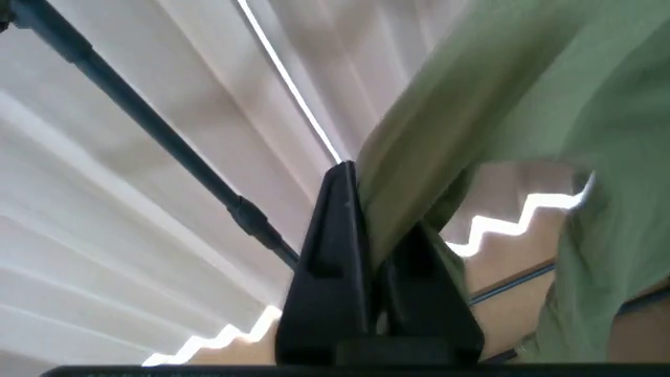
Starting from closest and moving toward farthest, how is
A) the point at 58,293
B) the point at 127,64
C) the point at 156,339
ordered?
the point at 127,64
the point at 58,293
the point at 156,339

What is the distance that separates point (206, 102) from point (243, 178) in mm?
187

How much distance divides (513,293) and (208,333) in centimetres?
96.8

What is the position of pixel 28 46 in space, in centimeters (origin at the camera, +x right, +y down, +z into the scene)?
(-41.6, -19.4, 45.8)

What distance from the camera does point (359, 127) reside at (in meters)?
0.67

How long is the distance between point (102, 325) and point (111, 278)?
0.783 feet

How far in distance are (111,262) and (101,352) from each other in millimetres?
477

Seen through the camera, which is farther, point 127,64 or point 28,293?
point 28,293

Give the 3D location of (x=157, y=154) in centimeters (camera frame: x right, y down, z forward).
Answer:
(-31.7, -6.1, 61.0)

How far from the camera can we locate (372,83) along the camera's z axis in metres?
0.60

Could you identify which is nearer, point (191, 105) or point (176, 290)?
point (191, 105)

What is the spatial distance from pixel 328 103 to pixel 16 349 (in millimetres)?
1110

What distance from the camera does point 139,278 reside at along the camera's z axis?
2.797 ft

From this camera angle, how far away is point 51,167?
0.59 meters

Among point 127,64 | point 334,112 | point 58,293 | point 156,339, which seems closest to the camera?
point 127,64

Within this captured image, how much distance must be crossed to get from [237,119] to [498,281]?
874mm

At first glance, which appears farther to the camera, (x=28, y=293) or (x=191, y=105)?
(x=28, y=293)

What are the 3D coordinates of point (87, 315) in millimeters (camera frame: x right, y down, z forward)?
(-665, 347, 904)

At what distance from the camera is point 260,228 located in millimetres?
421

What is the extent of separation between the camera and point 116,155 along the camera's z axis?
1.949 feet

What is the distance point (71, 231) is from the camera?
702 mm

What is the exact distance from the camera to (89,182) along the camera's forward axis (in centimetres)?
62.4

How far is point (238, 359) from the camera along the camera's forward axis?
1203 millimetres
